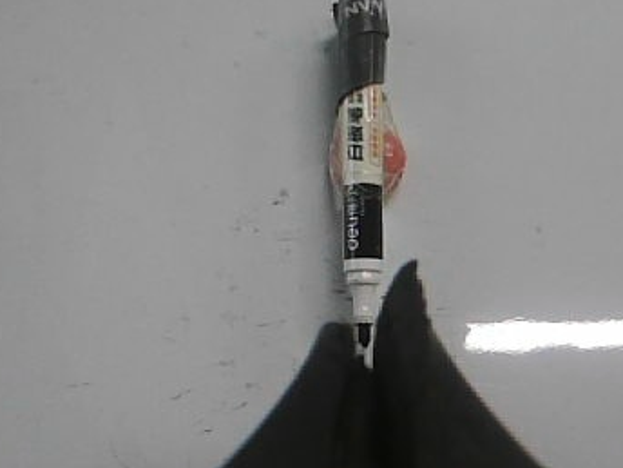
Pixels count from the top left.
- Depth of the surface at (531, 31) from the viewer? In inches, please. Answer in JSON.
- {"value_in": 14}
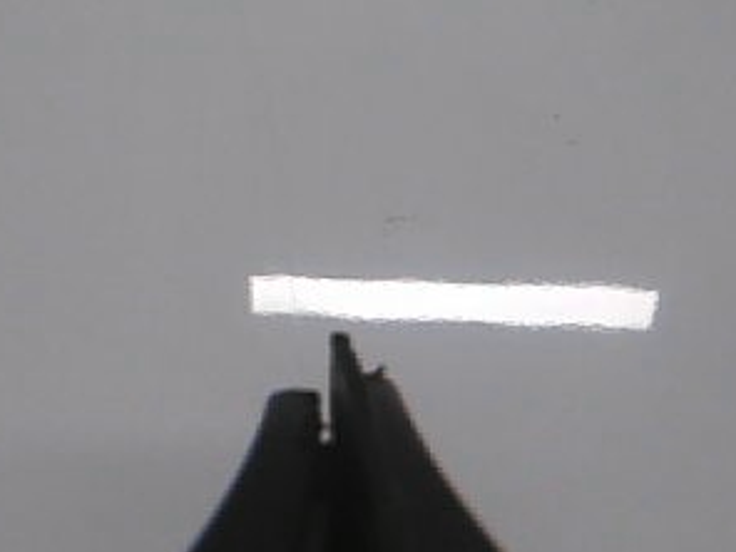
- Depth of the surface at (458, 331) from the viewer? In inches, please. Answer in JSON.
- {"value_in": 13}
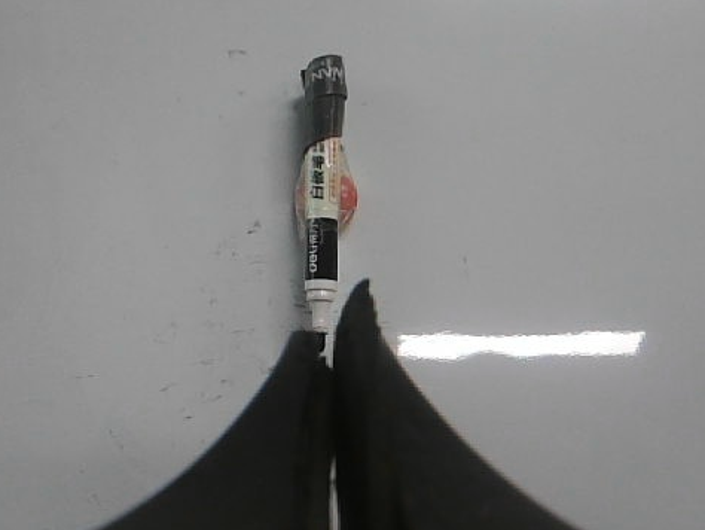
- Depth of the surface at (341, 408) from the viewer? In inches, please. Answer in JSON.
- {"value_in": 4}
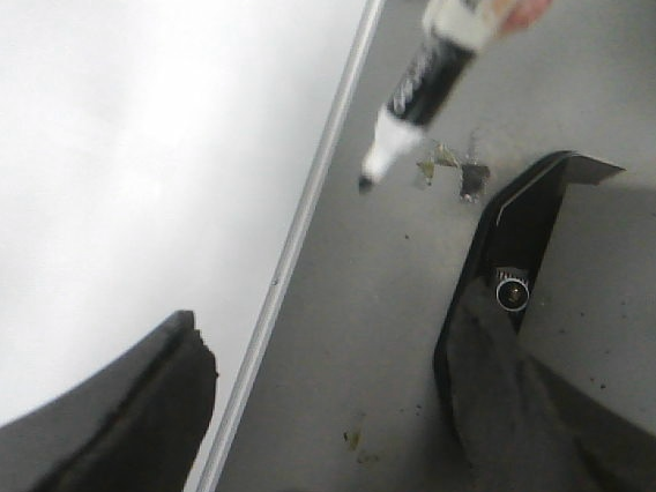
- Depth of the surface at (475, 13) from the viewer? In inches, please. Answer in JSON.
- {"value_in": 5}
